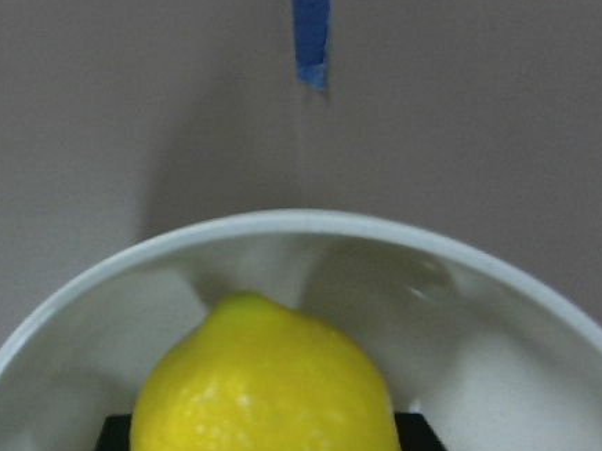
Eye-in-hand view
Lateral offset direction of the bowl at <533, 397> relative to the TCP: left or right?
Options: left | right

right

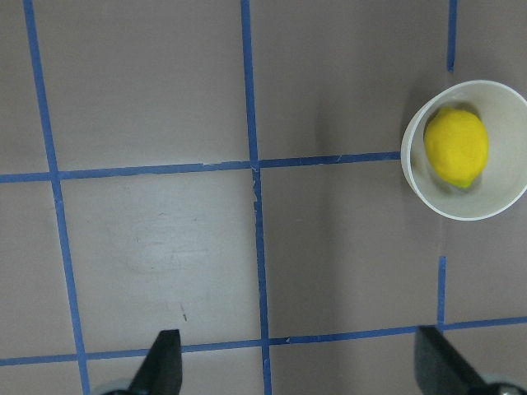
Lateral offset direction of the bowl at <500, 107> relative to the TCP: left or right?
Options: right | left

right

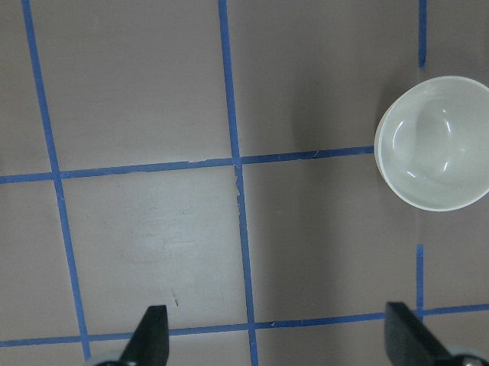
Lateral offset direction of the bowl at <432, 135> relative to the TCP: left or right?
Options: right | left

right

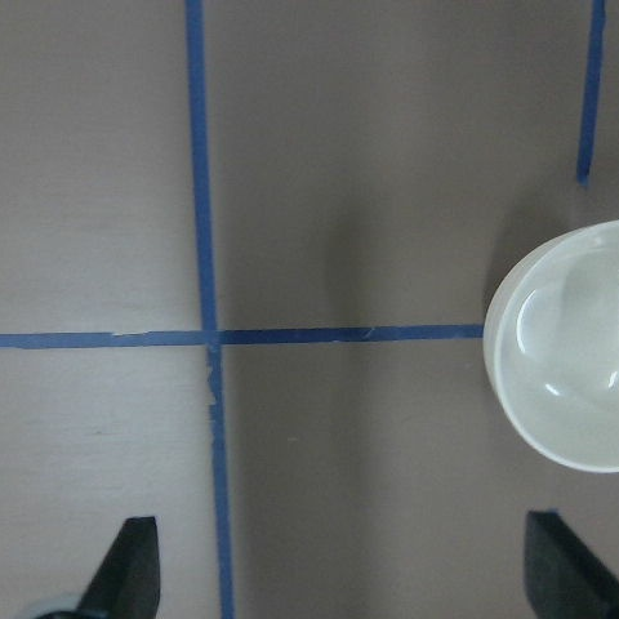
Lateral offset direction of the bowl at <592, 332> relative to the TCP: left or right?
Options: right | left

right

